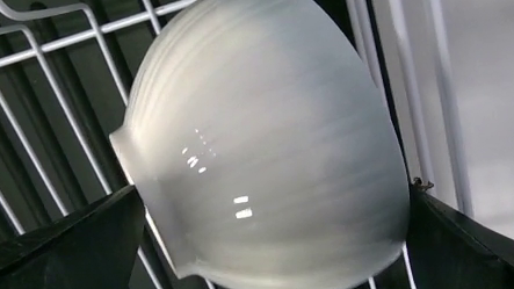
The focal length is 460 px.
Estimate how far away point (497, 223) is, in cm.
28.7
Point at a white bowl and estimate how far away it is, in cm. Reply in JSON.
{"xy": [255, 132], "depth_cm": 12.4}
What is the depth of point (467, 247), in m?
0.095
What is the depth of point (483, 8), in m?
0.234
